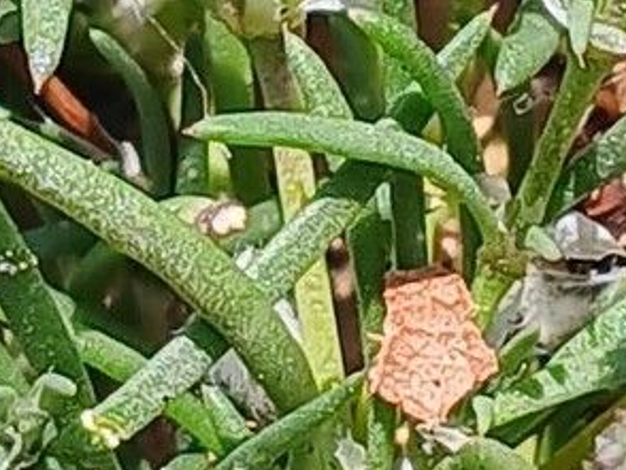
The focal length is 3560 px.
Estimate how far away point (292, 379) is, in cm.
15.2
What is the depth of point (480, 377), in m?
0.156
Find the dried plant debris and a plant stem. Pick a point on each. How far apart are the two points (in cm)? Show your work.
Dried plant debris: at (431, 347), depth: about 15.6 cm
Plant stem: at (292, 205), depth: about 16.2 cm
Gap across the image: about 0.8 cm
Depth gap = 16.2 - 15.6 = 0.6 cm
Total distance = sqrt(gap across the image^2 + depth gap^2) = sqrt(0.8^2 + 0.6^2) = 1.0 cm
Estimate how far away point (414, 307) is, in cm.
15.8
